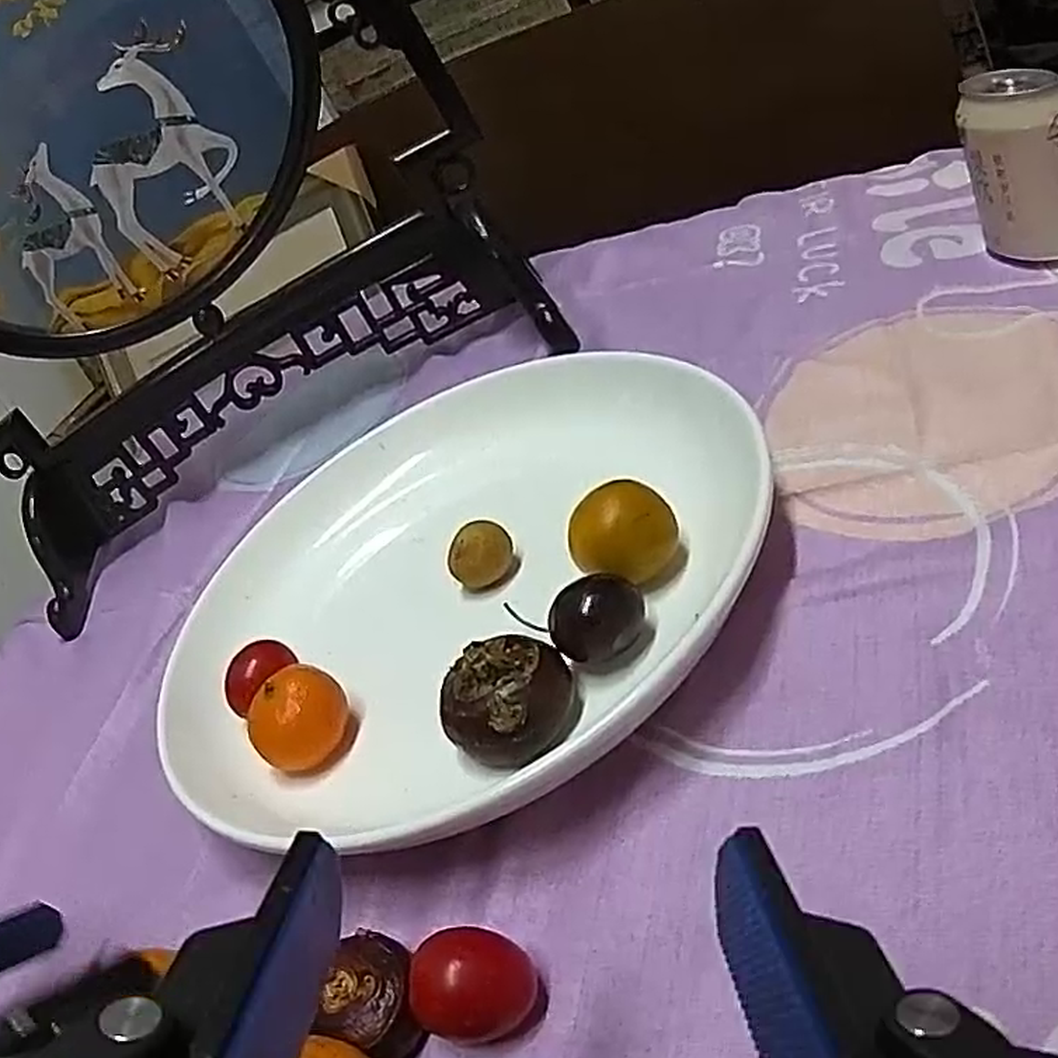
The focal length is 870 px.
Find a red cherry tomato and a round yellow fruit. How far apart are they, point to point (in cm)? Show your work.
Red cherry tomato: pixel (472, 985), depth ~ 19.7 cm
Round yellow fruit: pixel (619, 529), depth ~ 27.9 cm
Difference across the image ~ 12.6 cm
Depth difference = 27.9 - 19.7 = 8.2 cm
Straight-line distance = sqrt(difference across the image**2 + depth difference**2) = sqrt(12.6**2 + 8.2**2) = 15.0 cm
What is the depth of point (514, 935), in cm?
22.9
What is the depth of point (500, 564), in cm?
32.7
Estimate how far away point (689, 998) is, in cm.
19.6
